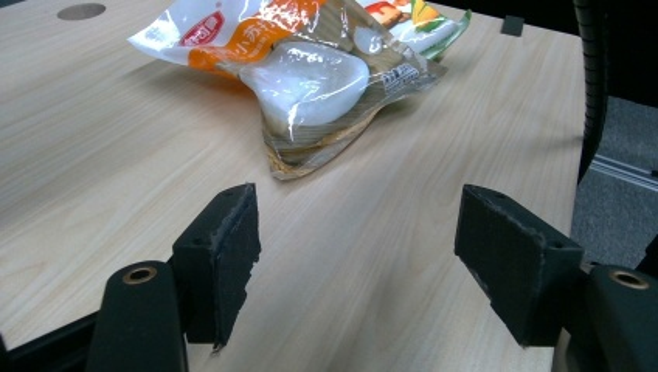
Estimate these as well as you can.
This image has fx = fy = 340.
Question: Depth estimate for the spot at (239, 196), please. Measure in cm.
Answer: about 9.2 cm

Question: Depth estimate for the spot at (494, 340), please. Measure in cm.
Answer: about 15.4 cm

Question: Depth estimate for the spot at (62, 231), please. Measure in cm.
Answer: about 18.9 cm

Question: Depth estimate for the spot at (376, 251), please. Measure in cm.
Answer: about 18.4 cm

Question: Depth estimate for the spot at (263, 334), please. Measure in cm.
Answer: about 15.5 cm

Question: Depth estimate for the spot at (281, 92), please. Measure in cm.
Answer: about 21.8 cm

